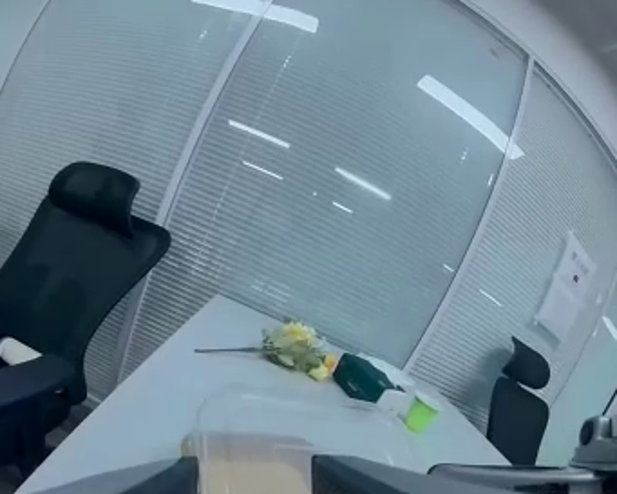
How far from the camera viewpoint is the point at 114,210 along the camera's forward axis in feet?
2.126

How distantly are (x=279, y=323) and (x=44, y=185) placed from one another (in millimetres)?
1073

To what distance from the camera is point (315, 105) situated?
97.1cm

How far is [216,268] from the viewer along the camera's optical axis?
91.5 centimetres

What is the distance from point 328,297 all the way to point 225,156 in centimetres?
60.4

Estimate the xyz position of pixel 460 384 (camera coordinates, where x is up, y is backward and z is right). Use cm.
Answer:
(-56.0, -107.3, 70.4)

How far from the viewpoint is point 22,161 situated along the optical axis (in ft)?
2.577

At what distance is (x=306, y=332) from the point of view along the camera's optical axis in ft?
1.859

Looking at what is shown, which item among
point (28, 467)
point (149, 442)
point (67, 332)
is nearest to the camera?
point (149, 442)

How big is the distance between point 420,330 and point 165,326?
98.4 cm

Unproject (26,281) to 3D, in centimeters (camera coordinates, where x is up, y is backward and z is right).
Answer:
(-4.0, -53.6, -79.5)

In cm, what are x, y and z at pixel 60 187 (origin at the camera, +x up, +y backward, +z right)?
(23.1, -63.5, -71.0)

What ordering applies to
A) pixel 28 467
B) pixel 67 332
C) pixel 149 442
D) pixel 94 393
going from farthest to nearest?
1. pixel 94 393
2. pixel 67 332
3. pixel 28 467
4. pixel 149 442

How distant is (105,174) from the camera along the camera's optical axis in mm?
677

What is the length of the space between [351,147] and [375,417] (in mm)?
846

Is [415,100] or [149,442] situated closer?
[149,442]

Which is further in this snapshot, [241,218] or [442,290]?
[442,290]

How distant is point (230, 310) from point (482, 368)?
1130mm

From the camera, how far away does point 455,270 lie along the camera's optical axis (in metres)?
1.054

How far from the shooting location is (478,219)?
1.071 m

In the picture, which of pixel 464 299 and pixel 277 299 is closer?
pixel 277 299

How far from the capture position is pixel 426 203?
1031mm

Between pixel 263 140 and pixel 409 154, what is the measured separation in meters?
0.515
